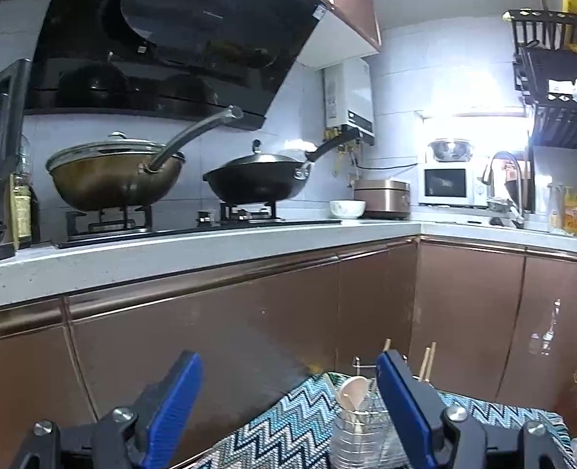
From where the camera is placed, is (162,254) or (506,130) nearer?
(162,254)

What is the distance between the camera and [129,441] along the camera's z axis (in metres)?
0.062

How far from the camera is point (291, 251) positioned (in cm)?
54.5

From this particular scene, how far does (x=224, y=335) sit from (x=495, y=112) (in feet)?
5.704

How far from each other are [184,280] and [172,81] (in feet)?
2.370

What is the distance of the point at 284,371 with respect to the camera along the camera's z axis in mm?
555

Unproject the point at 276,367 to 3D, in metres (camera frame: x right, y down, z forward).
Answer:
(-0.023, 0.256, 0.537)

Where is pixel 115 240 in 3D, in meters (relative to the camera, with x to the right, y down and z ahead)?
(-0.254, 0.002, 0.390)

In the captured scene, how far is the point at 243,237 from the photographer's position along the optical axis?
462mm

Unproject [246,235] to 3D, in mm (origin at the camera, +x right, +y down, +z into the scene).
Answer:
(-66, 1, 466)

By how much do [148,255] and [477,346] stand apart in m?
1.172

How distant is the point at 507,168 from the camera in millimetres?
1218

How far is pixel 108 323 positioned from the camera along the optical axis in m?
0.308

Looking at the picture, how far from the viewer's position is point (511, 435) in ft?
0.186

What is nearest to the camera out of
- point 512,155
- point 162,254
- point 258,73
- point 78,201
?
point 162,254

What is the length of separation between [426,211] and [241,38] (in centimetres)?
132.7

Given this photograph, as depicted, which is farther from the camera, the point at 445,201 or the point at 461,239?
the point at 445,201

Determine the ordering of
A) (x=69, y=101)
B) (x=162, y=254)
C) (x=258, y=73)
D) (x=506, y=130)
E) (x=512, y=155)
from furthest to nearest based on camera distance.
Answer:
(x=506, y=130) > (x=512, y=155) > (x=258, y=73) > (x=69, y=101) > (x=162, y=254)

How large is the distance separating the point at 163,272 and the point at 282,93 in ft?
4.036

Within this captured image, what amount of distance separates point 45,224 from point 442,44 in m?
2.142

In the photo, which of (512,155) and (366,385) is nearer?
(366,385)

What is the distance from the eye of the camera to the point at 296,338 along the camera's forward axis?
0.579 m

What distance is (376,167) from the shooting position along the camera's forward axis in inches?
69.85
